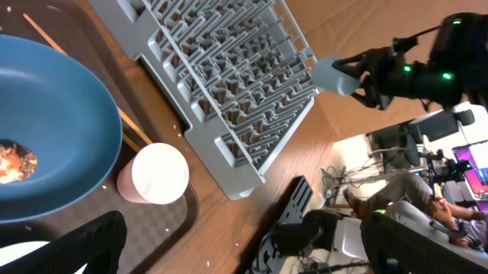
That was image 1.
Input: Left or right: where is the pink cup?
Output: left
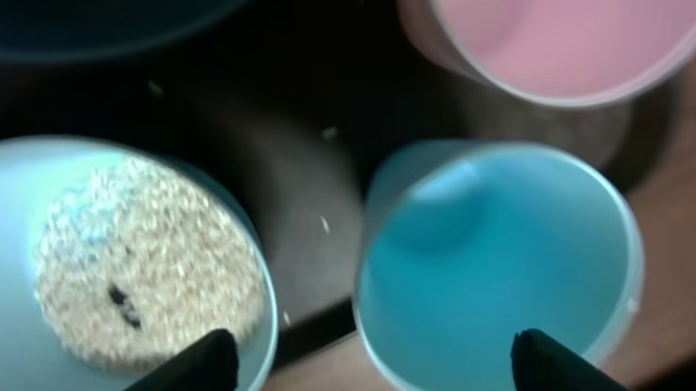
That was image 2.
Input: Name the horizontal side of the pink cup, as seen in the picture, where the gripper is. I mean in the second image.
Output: left
